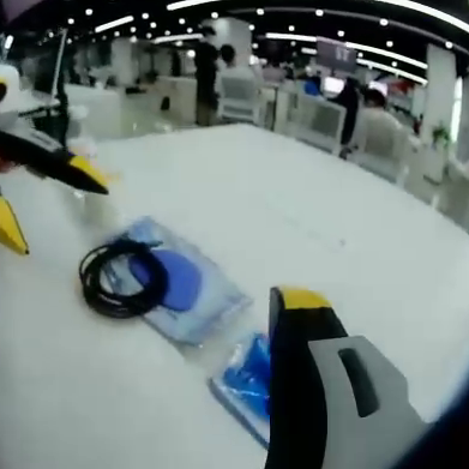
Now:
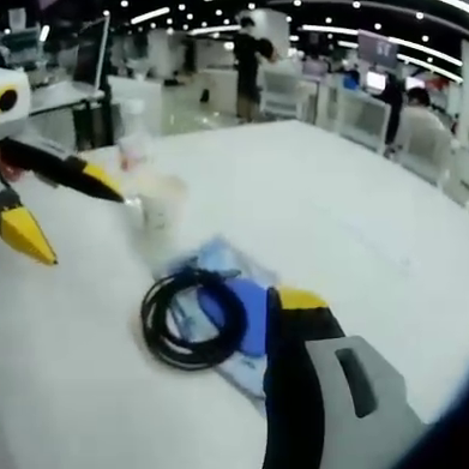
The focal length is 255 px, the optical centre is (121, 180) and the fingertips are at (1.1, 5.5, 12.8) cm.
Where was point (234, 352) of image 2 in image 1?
[158, 305]
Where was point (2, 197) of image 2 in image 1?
out of view
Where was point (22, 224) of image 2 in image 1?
out of view
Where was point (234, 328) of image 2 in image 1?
[157, 286]
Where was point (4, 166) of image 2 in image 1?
out of view
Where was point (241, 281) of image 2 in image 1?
[167, 252]
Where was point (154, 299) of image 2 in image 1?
[91, 264]
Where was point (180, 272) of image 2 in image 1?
[113, 244]
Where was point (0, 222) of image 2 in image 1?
out of view
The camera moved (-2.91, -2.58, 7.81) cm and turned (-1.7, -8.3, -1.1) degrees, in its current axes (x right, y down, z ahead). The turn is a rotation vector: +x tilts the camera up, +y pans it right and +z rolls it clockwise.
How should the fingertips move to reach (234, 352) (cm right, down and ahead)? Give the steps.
Same point in image 1: (158, 305)
Lens distortion: too large to triangulate
Depth by eye ≈ 18.3 cm
Right of the camera ≈ 10.7 cm
Down from the camera ≈ 16.3 cm
From the fingertips = (right, down, depth) - fingertips = (10.7, 16.3, 18.3) - (1.1, 5.5, 12.8) = (9.6, 10.8, 5.5) cm
Would closing now pinch that exact spot? no
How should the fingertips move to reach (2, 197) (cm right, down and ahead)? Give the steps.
Same point in image 1: out of view, so can't triangulate
Depth by eye ≈ 17.9 cm
Right of the camera ≈ -9.0 cm
Down from the camera ≈ 1.3 cm
From the fingertips = (right, down, depth) - fingertips = (-9.0, 1.3, 17.9) - (1.1, 5.5, 12.8) = (-10.1, -4.2, 5.1) cm
Would closing now pinch that exact spot? no
